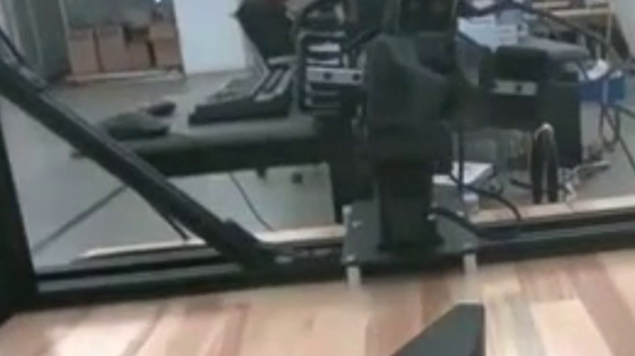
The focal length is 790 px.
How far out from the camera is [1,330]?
75.1 cm

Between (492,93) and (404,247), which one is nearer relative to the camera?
(492,93)

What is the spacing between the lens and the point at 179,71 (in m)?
4.98

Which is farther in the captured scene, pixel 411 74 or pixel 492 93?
pixel 492 93

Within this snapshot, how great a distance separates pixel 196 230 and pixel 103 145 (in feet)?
0.35

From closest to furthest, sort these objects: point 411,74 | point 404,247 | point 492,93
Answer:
1. point 411,74
2. point 492,93
3. point 404,247

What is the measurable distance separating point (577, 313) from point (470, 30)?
236mm

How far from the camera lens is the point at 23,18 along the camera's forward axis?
16.245 feet

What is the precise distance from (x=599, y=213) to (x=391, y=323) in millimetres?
280

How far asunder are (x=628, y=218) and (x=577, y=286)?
0.524ft

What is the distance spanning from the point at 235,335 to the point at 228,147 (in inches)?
21.41

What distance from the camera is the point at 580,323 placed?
58.2 cm

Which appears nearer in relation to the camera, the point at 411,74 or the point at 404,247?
the point at 411,74

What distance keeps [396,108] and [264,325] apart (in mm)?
229

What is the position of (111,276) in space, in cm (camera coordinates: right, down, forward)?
(-18.9, 9.5, 81.5)

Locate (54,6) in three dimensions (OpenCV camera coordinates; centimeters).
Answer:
(-142.7, -96.6, 493.4)

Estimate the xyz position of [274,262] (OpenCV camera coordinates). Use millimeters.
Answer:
(-36, 79, 766)

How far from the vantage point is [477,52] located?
0.57 m

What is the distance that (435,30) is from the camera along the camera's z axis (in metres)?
0.59

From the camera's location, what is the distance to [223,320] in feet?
2.29

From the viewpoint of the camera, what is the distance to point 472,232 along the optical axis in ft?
2.48

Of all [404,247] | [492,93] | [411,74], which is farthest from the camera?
[404,247]

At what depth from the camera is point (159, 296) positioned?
0.78 metres
